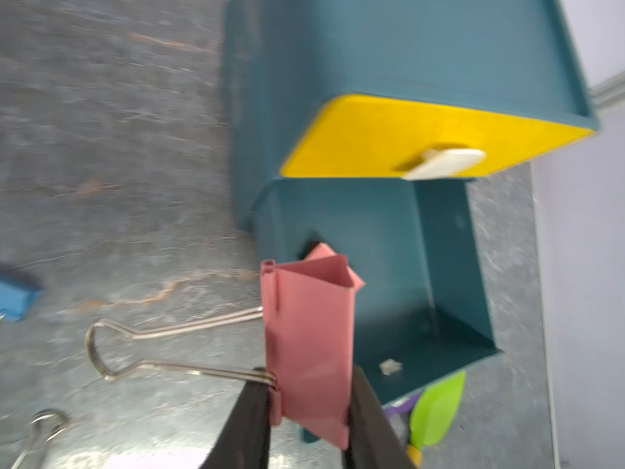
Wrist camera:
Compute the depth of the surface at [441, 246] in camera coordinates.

approx. 27.1 cm

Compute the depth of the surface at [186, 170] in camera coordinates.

approx. 27.6 cm

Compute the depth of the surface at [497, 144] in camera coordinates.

approx. 15.8 cm

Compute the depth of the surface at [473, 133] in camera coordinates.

approx. 13.8 cm

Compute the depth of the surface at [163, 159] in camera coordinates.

approx. 26.8 cm

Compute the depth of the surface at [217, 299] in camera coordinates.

approx. 26.7 cm

